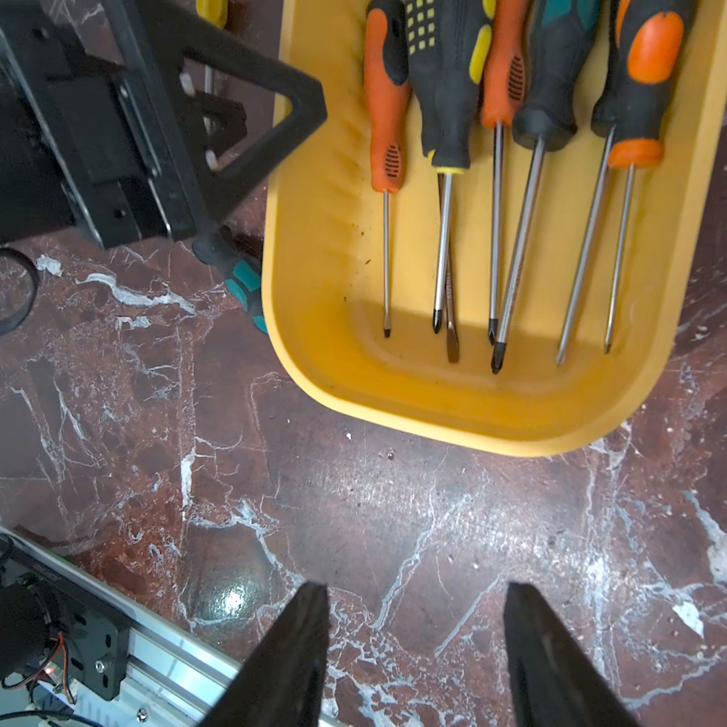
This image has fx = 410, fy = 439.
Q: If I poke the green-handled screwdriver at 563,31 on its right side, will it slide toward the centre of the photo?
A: Yes
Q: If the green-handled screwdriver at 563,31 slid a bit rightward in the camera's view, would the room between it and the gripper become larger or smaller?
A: Larger
